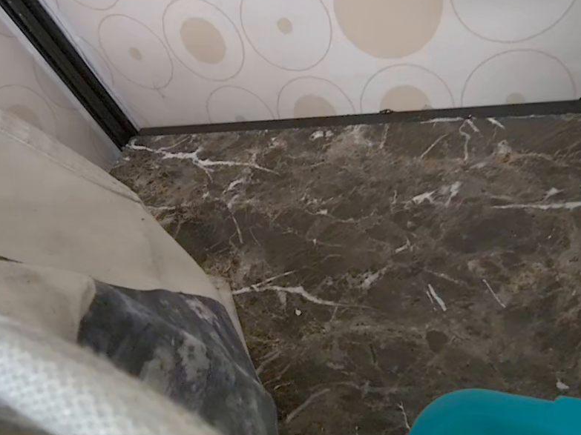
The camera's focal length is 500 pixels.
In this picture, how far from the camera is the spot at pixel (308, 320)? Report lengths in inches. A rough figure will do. About 17 inches.
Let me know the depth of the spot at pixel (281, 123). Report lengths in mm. About 618 millimetres.
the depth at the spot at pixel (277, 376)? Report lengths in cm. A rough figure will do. About 41 centimetres.
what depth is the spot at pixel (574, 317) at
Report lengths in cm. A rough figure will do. About 35 centimetres.
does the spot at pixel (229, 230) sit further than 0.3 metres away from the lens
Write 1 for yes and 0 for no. 1
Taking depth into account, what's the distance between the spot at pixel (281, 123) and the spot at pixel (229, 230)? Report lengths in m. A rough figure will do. About 0.16 metres.
